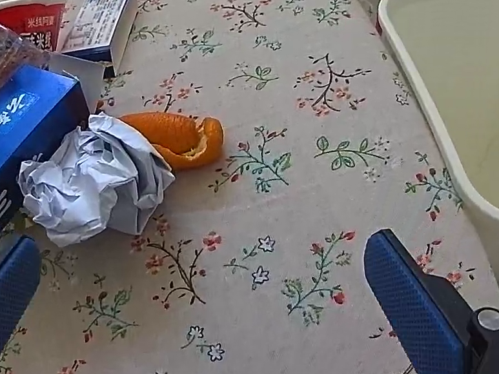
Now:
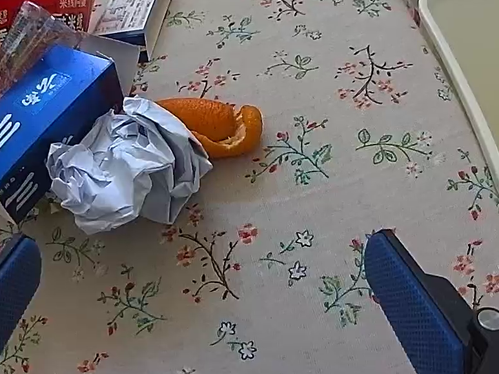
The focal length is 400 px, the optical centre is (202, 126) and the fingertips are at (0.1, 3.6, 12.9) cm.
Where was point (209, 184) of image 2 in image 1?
[174, 195]
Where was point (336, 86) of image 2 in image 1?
[295, 95]
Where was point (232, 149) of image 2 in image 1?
[194, 161]
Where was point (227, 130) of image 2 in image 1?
[190, 142]
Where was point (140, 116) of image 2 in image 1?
[104, 133]
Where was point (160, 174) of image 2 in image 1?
[125, 187]
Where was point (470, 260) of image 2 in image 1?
[429, 259]
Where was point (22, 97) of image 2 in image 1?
out of view
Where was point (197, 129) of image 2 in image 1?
[160, 143]
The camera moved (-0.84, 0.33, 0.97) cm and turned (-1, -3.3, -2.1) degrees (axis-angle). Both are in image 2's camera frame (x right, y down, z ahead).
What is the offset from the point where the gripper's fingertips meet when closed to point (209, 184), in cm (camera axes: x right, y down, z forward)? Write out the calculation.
In image 1: (174, 195)
Lens distortion: small
Corrected for the turn = (174, 195) rotated by (1, 3.3, 2.1) degrees = (195, 187)
Shift in x = 195 - 209 = -14 px
Pixels from centre = 195 - 202 = -7 px
Depth = (focal length * move right - pixels from centre * move ahead) / shift = (400 * (-0.84) - (-7) * 0.97) / (-14) = (-336 - (-6.79)) / (-14) = -329.21 / (-14) = 23.5 cm
Right of the camera = (x - centre x) * depth / focal length = (209 - 202) * 23.5 / 400 = 0.4 cm
Down from the camera = (y - centre y) * depth / focal length = (184 - 126) * 23.5 / 400 = 3.4 cm
From the fingertips = (right, down, depth) - fingertips = (0.4, 3.4, 23.5) - (0.1, 3.6, 12.9) = (0.3, -0.2, 10.6) cm
Would the fingertips close on that exact spot? no
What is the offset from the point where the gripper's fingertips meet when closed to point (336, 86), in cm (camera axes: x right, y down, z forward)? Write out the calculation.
In image 1: (295, 95)
Lens distortion: too large to triangulate
Estimated depth ≈ 24.5 cm
Right of the camera ≈ 8.6 cm
Down from the camera ≈ -2.6 cm
From the fingertips = (right, down, depth) - fingertips = (8.6, -2.6, 24.5) - (0.1, 3.6, 12.9) = (8.5, -6.2, 11.6) cm
Would the fingertips close on that exact spot? no
